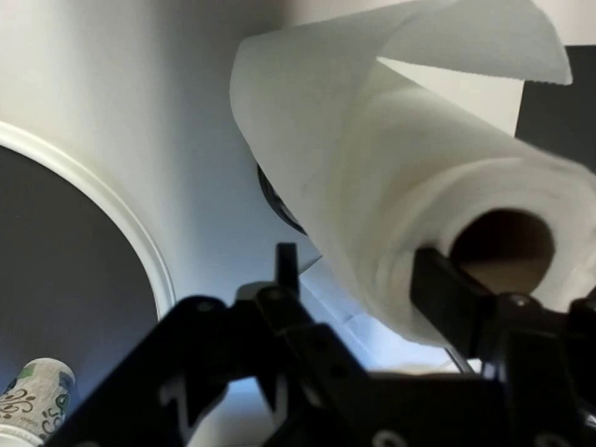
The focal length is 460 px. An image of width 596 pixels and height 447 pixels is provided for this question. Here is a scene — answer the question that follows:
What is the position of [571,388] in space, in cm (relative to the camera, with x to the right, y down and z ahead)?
(5.0, 3.0, 8.6)

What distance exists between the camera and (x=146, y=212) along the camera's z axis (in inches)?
18.53

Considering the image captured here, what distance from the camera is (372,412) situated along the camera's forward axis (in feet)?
0.247

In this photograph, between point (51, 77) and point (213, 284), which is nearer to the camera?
point (51, 77)

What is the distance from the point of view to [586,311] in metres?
0.120

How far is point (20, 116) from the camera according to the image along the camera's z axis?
41.9 centimetres

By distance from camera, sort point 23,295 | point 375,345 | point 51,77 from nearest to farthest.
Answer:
point 51,77 → point 23,295 → point 375,345

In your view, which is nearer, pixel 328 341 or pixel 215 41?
pixel 328 341

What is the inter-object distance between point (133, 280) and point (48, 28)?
25.5 cm

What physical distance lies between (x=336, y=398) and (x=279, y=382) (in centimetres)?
3.1

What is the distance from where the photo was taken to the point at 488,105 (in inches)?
18.92

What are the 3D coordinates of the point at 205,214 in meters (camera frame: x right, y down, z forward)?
(-0.099, -0.010, 0.482)

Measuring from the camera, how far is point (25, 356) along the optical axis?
0.499 m

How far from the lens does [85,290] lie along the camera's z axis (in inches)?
18.88

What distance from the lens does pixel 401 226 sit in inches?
5.97

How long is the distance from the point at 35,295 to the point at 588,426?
51.7 centimetres

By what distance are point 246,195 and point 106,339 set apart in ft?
0.754

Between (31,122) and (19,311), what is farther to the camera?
(19,311)

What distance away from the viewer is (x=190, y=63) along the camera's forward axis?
1.388 ft

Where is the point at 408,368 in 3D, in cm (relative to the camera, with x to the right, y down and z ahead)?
(14.6, 19.4, 61.6)

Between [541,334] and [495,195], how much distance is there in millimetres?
60

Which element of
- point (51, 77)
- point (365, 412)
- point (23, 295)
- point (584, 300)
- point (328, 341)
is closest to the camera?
point (365, 412)

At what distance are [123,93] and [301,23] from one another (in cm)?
18.0
